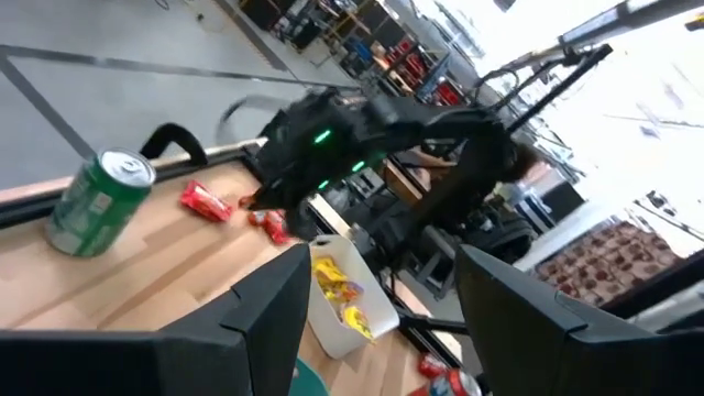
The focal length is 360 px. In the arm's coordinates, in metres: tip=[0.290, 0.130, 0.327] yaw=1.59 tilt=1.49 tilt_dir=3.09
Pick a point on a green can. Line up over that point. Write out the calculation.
Green can: pixel (108, 190)
Spot straight below the gripper: below the image
Gap right in the image ≈ -0.134 m
Gap up in the image ≈ 0.220 m
Image right, in the arm's axes = (cos(yaw), sin(yaw)) = (cos(1.59), sin(1.59)) = (-0.019, 1.000)
Image up, in the arm's axes = (-sin(yaw), cos(yaw)) = (-1.000, -0.019)
Move = gap right × image right + gap up × image up = -0.134 × (-0.019, 1.000) + 0.220 × (-1.000, -0.019) = (-0.217, -0.138) m
Goal = tip + move = (0.290, 0.130) + (-0.217, -0.138) = (0.073, -0.008) m
Length of the move = √((-0.217)² + (-0.138)²) = 0.257 m
Lined up already (within 0.02 m)? 0.257 ≥ 0.02, so no
